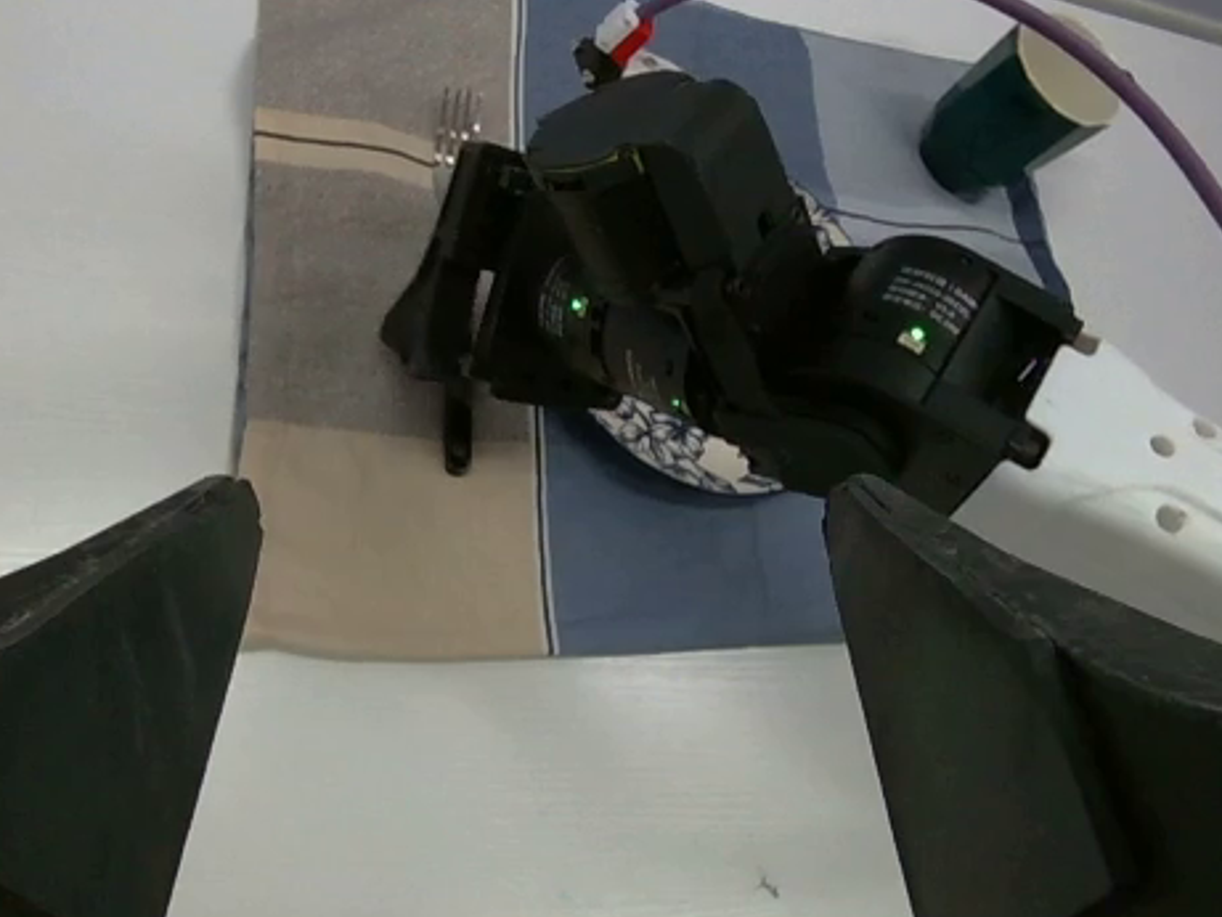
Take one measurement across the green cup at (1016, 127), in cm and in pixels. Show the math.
Physical span ≈ 7.4 cm
Opposite edges: (965, 72), (1046, 160)
Apparent span = sqrt((1046 - 965)^2 + (160 - 72)^2) = 120 px
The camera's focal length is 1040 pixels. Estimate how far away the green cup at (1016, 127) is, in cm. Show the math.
Distance = focal length * physical span / apparent span = 1040 * 7.4 / 120 = 64.1 cm
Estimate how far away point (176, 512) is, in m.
0.125
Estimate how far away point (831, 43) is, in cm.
70.2
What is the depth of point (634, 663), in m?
0.511
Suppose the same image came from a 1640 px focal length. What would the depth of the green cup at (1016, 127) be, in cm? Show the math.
Distance = focal length * physical span / apparent span = 1640 * 7.4 / 120 = 101.1 cm
